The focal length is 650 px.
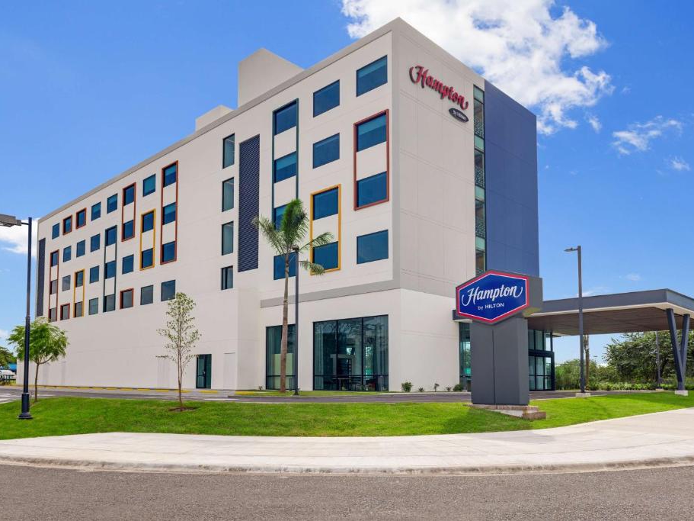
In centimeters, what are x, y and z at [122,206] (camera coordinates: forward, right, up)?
(7170, -2438, 588)

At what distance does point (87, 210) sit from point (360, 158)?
4760 cm

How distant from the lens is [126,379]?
197 ft

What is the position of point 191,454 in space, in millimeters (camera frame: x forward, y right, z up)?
(16572, -3906, -4866)

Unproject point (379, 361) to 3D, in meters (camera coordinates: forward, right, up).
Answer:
(40.93, 2.05, -6.29)

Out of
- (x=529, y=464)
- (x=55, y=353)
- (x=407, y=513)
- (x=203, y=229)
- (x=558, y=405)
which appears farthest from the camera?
(x=203, y=229)

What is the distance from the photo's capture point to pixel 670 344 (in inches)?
2922

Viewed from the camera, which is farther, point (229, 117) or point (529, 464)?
point (229, 117)

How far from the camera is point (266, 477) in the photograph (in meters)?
13.3

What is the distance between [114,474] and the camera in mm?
14437

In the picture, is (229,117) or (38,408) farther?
(229,117)

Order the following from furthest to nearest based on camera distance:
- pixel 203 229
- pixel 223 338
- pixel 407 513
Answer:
pixel 203 229, pixel 223 338, pixel 407 513

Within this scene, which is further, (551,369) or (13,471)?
(551,369)

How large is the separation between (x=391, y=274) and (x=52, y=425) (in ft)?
70.5

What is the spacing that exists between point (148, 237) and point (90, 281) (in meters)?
14.8

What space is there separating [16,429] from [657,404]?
29457 mm

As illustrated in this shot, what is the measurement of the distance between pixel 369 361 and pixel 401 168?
12576mm

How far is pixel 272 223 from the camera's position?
43.7 meters

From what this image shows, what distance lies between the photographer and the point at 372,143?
43688 millimetres

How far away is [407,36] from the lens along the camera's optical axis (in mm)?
43692

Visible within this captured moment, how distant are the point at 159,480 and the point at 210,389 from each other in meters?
36.7

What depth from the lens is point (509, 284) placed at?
23.9m

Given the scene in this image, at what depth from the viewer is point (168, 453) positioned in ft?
55.0
